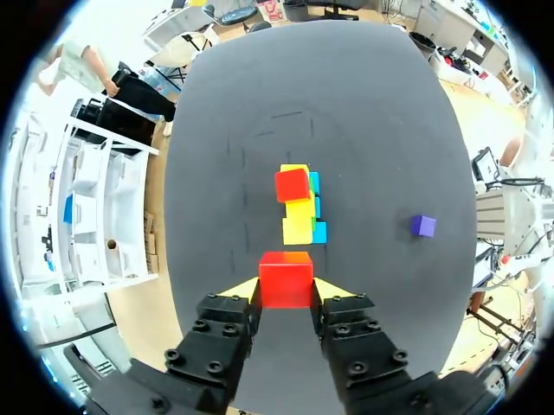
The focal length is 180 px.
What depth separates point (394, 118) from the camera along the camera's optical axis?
26.1 centimetres

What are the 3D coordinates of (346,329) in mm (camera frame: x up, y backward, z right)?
(-50, -61, 26)

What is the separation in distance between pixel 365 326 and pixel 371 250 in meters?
0.23

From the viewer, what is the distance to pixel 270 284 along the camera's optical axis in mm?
106

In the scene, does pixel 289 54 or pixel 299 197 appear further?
pixel 289 54

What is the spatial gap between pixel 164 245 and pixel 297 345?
1408mm

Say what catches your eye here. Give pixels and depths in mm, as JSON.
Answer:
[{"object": "red cube", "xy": [286, 277], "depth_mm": 105}]

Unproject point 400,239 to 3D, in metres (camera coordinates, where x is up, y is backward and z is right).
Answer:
(-0.046, -0.252, 0.187)

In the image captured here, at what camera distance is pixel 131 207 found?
3.741ft

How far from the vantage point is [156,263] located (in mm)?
1225

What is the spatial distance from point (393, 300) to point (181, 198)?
458 mm

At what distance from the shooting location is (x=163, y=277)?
1.22 meters

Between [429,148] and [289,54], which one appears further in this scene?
[289,54]

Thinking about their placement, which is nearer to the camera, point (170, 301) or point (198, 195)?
point (198, 195)

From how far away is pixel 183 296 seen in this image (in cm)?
33.5

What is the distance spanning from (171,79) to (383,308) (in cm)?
191.3

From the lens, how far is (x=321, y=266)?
0.28 m

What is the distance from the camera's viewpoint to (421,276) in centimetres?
23.8
